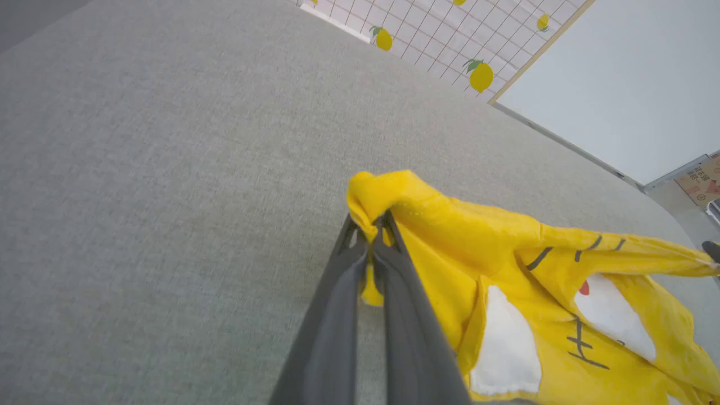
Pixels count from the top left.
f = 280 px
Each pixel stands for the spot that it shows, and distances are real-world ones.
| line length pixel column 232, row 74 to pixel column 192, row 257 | 7.1 inches. |
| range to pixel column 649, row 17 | 32.5 inches. |
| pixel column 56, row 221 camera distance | 6.0 inches. |
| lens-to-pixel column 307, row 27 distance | 14.4 inches. |
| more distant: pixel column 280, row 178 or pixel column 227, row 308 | Pixel column 280, row 178. |
